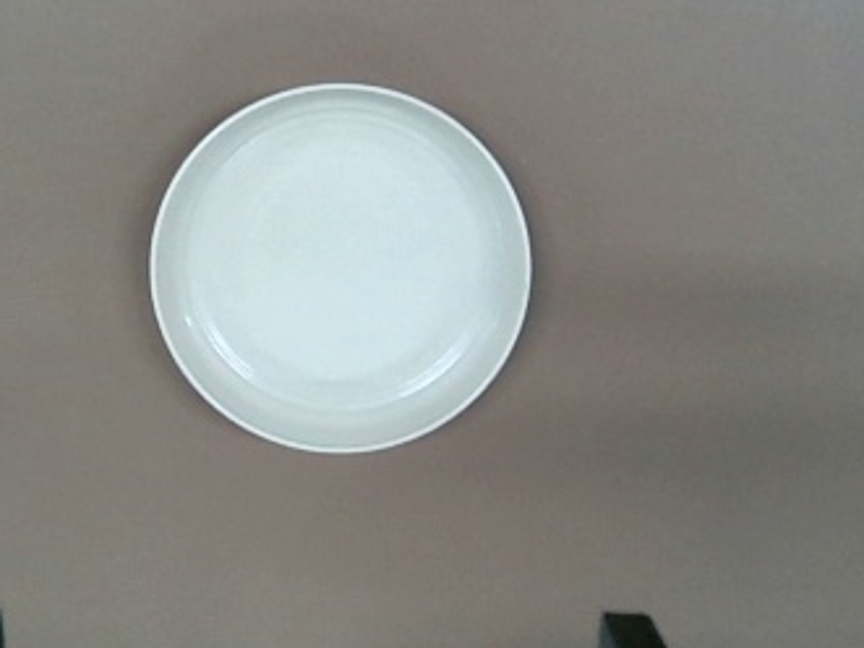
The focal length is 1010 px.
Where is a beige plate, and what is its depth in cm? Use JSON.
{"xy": [340, 265], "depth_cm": 54.7}
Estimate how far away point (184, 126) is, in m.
0.531
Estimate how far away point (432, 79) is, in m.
0.530
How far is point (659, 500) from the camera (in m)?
0.588
